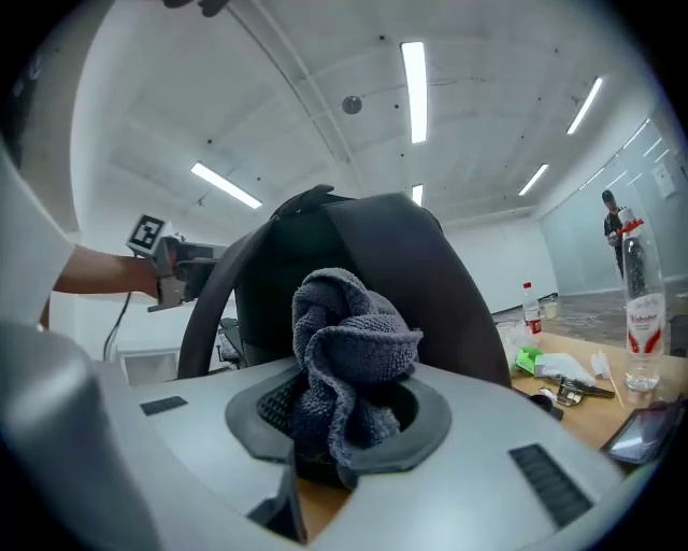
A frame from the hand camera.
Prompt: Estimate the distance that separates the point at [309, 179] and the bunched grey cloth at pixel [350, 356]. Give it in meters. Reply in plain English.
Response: Roughly 3.42m in a straight line.

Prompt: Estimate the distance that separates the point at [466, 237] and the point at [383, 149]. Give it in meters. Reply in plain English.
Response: Roughly 3.21m in a straight line.

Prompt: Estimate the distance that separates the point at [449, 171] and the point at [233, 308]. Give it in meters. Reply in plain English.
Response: Roughly 5.94m in a straight line.

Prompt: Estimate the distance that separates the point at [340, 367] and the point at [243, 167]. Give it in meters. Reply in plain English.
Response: Roughly 3.25m in a straight line.

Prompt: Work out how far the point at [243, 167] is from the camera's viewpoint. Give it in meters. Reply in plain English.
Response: Maybe 2.22m.

